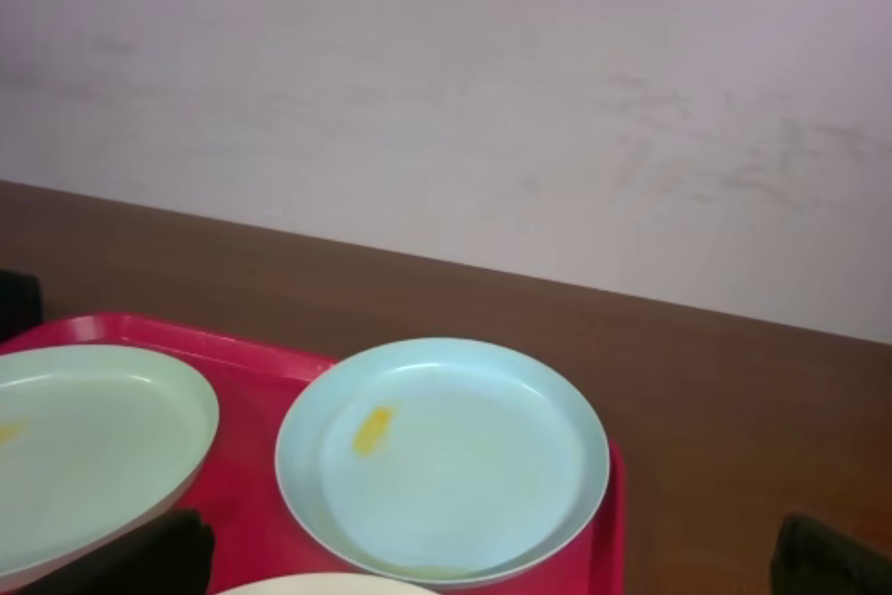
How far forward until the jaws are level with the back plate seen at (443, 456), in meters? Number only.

0.215

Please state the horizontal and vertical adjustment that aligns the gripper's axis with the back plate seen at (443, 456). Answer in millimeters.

left: 28 / down: 146

